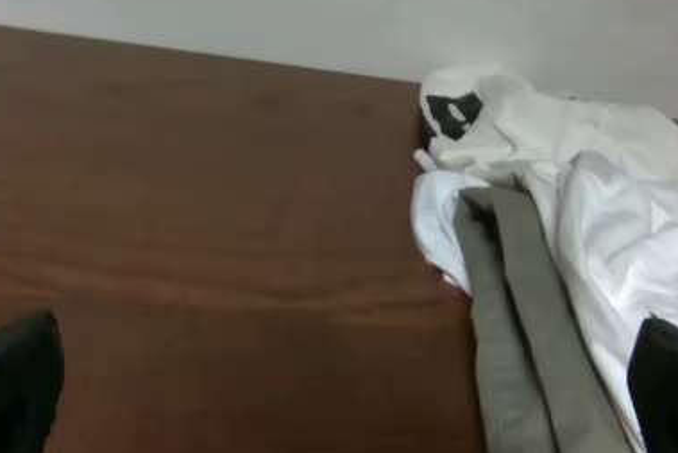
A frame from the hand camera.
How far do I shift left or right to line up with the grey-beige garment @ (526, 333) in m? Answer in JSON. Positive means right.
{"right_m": 0.086}
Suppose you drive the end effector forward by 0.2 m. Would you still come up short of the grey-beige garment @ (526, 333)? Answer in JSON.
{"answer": false}
